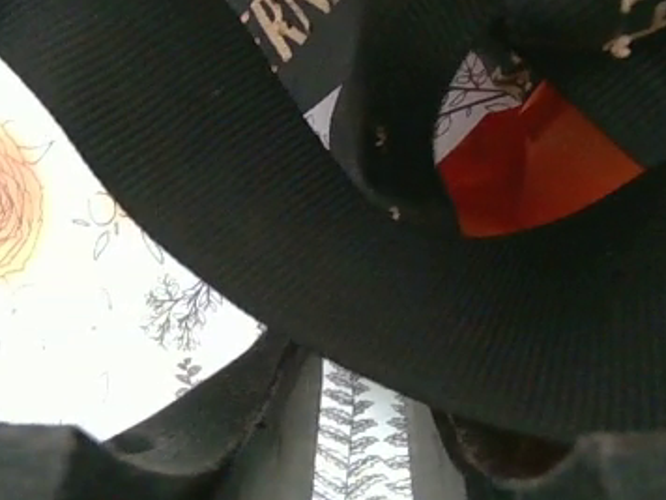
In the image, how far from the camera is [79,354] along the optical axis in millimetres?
187

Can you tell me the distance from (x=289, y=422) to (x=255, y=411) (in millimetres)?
11

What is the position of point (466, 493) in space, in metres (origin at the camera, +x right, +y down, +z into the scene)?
(0.011, 0.020, 0.061)

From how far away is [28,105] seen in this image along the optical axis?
0.599ft

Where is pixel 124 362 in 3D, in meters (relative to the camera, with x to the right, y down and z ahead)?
(-0.050, 0.027, 0.182)

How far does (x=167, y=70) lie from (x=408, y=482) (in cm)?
10.8

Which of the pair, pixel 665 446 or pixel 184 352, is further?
pixel 184 352

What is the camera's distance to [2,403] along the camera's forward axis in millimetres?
200

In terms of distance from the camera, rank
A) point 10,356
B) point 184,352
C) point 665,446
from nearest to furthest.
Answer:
1. point 665,446
2. point 184,352
3. point 10,356

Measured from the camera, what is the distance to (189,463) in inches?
2.66

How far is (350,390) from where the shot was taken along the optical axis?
0.159 meters

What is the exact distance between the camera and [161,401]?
0.180m

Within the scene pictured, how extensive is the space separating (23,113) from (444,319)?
140mm

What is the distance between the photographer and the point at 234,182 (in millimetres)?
84

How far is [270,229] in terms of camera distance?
8.5 cm

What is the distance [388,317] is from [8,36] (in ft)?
0.174

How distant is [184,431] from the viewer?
8.2 centimetres

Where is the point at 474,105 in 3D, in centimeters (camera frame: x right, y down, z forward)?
(2.7, -2.8, 14.0)

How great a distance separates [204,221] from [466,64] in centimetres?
7.6

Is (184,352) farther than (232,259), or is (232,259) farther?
(184,352)

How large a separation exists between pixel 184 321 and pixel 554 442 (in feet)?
0.383

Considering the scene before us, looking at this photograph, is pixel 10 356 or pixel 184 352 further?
pixel 10 356

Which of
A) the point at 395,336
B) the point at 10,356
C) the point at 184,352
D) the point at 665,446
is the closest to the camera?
the point at 665,446
